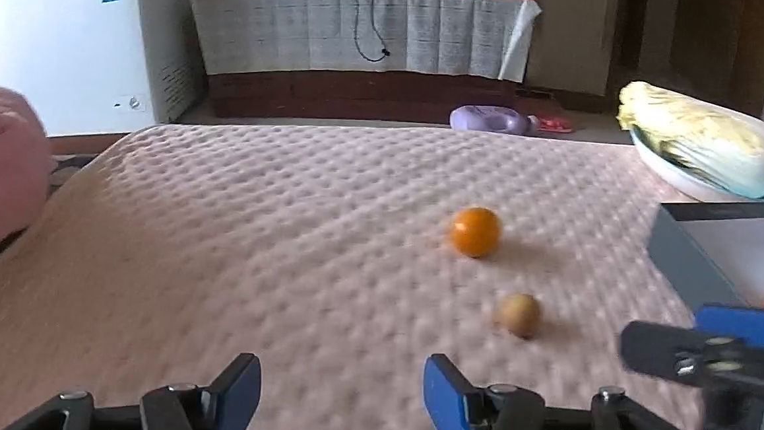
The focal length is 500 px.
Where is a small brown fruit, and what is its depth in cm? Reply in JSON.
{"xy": [518, 314], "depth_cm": 25.9}
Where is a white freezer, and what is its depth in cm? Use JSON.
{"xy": [81, 21], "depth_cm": 141.3}
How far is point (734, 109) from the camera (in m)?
2.007
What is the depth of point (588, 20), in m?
1.770
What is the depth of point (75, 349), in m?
0.253
